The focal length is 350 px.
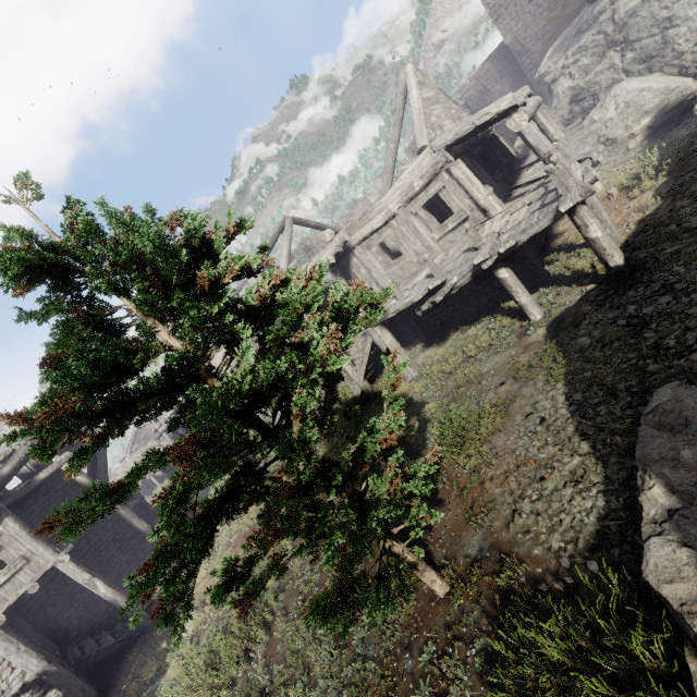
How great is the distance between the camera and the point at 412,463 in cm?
890

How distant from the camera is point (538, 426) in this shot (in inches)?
275

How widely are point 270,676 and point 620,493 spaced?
751 cm

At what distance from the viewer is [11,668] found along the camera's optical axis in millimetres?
10742

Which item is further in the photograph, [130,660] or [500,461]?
[130,660]

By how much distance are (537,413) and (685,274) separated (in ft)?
13.5

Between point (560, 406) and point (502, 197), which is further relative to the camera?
point (502, 197)

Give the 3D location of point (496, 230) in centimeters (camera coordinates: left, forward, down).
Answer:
(-421, 995, -337)

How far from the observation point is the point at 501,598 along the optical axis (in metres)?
5.07

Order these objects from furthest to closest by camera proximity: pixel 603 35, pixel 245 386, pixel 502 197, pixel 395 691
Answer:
pixel 603 35
pixel 502 197
pixel 395 691
pixel 245 386

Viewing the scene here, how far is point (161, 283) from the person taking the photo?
3.67 metres

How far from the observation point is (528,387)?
8086 mm

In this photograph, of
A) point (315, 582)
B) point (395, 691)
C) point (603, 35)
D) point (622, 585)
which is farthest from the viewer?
point (603, 35)

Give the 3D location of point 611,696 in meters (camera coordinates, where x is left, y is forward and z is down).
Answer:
(-2.55, 3.38, 3.38)

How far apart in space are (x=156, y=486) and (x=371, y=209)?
45.2 metres

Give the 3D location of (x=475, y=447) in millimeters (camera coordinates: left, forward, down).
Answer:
(-2800, 7691, 2175)

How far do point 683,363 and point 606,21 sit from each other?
60.3 feet

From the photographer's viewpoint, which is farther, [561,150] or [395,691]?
[561,150]

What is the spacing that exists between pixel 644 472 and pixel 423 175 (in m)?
10.1

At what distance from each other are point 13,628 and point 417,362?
56.8 ft

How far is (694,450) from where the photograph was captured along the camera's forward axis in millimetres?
4043

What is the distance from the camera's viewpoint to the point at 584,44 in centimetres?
1650

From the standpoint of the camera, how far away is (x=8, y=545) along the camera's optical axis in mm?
11828
